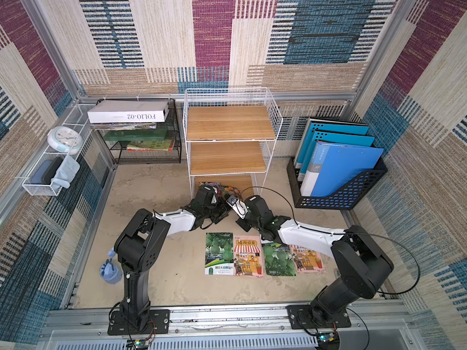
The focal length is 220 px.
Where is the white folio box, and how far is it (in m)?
(107, 110), 0.808 m
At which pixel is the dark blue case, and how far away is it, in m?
(46, 170), 0.663 m
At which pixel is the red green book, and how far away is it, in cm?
(160, 145), 102.8 cm
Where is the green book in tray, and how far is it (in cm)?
(158, 134), 103.3 cm
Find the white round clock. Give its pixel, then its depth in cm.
(64, 139), 76.0 cm
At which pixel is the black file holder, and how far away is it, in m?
(347, 195), 0.940 m
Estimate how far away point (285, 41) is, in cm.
80.5
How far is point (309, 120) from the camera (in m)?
0.959
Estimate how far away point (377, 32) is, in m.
0.795
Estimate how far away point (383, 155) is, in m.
0.847
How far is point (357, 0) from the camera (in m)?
0.721
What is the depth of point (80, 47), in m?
0.806
